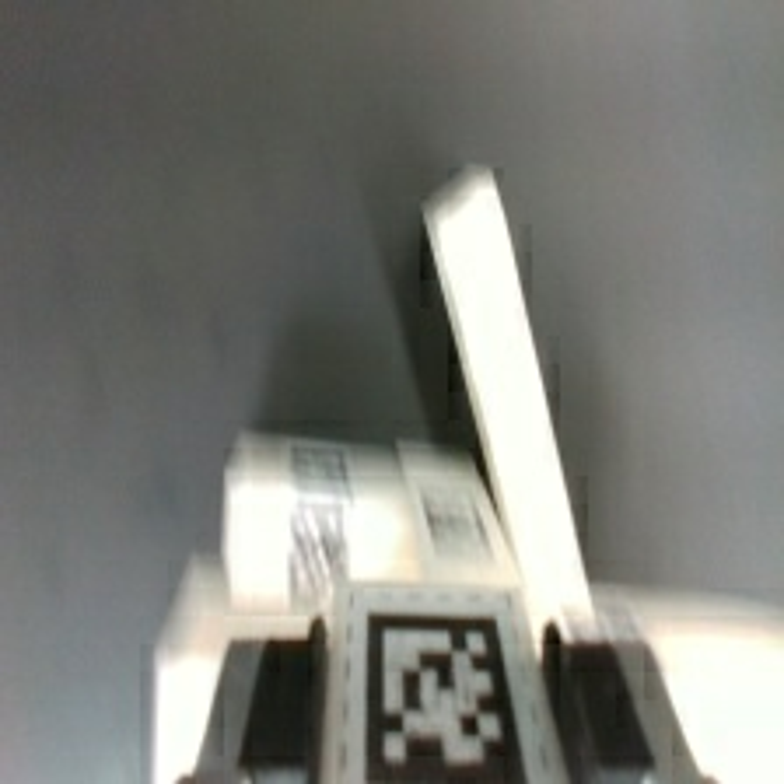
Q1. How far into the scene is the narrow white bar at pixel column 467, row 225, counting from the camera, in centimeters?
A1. 17.4 centimeters or so.

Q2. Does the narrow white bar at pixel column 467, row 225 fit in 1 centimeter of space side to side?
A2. No

